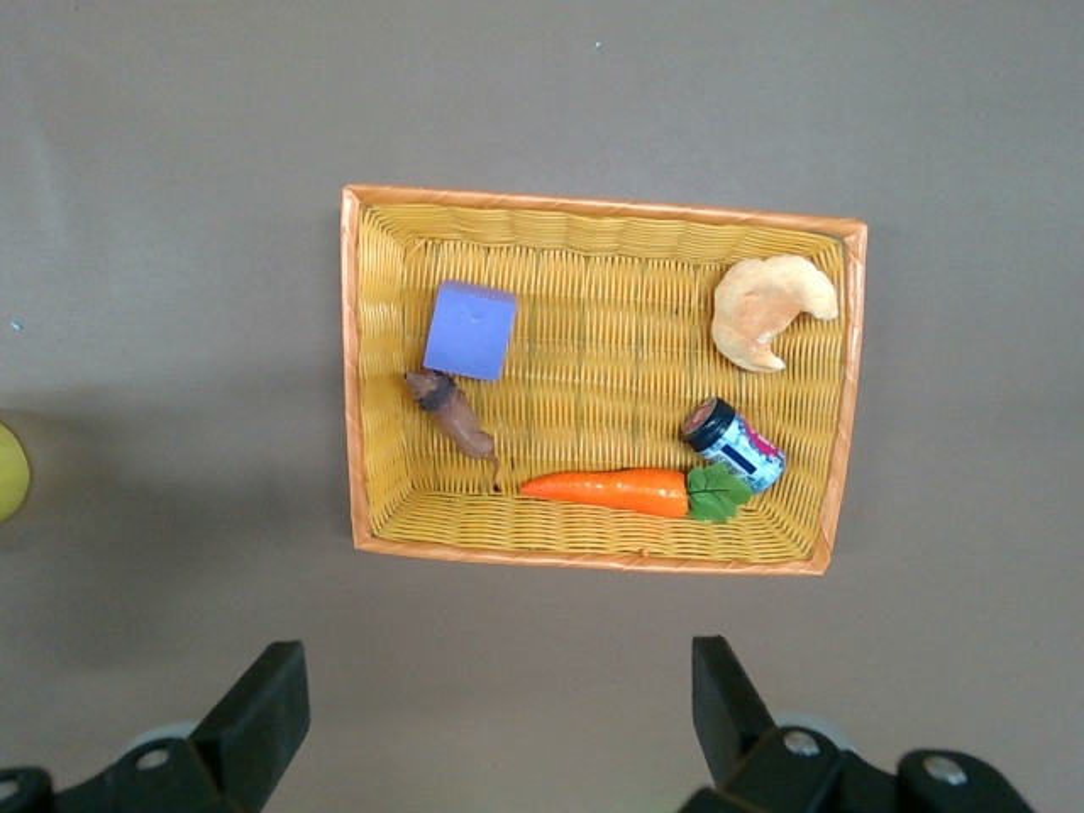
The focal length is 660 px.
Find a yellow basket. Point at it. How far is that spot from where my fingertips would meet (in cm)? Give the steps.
Where the fingertips would meet: at (502, 647), depth: about 16.4 cm
Yellow basket: at (615, 359), depth: about 56.0 cm
Ahead = object depth - fingertip depth = 56.0 - 16.4 = 39.6 cm
Right of the fingertips: about 7.0 cm
Down from the fingertips: about -10.2 cm
Distance = sqrt(ahead^2 + right^2 + down^2) = sqrt(39.6^2 + 7.0^2 + (-10.2)^2) = 41.5 cm
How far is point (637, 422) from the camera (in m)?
0.570
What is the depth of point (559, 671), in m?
0.609
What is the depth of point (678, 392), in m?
0.565
